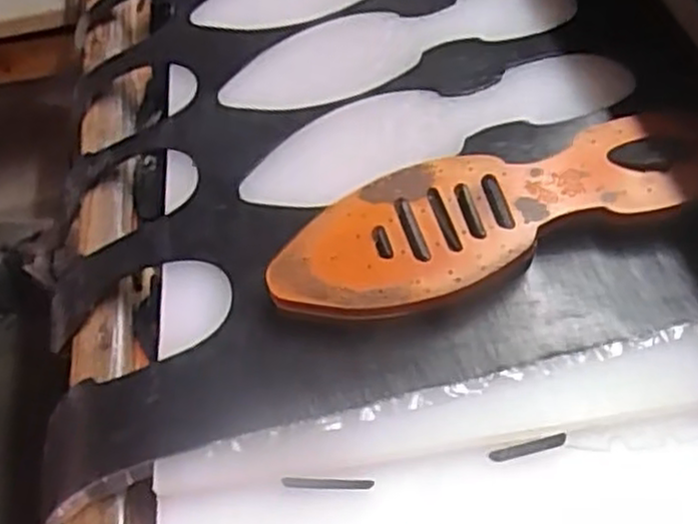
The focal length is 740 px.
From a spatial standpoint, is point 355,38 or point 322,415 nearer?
point 322,415

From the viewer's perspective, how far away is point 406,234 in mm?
445

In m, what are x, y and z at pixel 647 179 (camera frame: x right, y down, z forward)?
(0.183, -0.050, 0.444)

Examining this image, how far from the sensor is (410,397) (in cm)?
40.0

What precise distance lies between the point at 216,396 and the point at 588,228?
0.790 ft

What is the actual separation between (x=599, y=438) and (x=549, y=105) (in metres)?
0.255

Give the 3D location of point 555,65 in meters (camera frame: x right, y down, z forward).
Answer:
(0.158, -0.147, 0.568)

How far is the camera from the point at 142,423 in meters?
0.422

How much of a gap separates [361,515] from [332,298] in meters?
0.120

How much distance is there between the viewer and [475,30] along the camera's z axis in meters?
0.600

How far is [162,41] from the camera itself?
25.84 inches

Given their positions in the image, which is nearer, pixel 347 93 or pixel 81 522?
pixel 81 522

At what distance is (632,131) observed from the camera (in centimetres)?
46.8

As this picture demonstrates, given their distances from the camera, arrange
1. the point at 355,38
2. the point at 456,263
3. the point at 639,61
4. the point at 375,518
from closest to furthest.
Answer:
the point at 375,518, the point at 456,263, the point at 639,61, the point at 355,38

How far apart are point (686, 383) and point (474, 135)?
226 millimetres

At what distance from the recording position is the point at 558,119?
52.5 cm

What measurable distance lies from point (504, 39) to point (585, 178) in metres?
0.186

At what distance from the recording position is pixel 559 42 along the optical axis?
585 millimetres

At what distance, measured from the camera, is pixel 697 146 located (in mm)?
439

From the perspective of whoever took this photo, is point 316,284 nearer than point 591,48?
Yes

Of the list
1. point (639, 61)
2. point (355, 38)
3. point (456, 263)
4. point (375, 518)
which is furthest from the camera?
point (355, 38)

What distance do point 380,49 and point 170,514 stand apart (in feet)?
1.245

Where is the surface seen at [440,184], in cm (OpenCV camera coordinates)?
(5.8, -4.7, 46.7)
